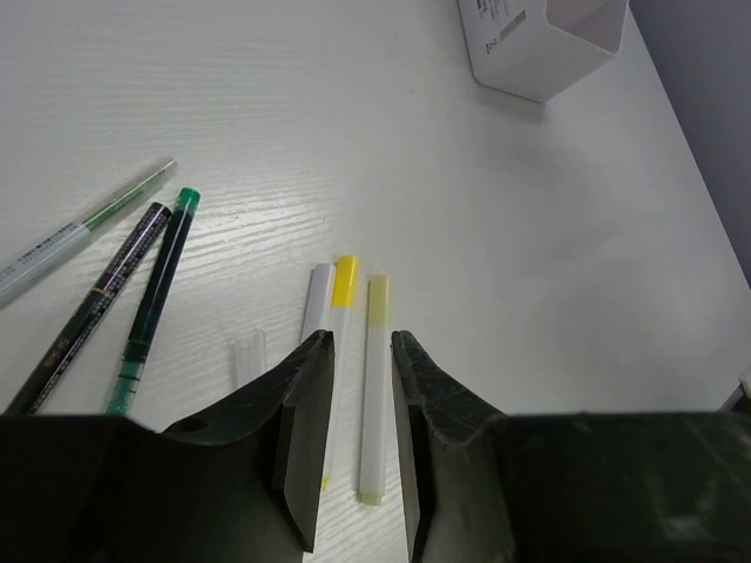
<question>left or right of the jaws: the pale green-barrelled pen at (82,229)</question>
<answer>Left.</answer>
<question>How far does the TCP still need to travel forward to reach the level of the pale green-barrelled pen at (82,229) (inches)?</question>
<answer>2.3 in.</answer>
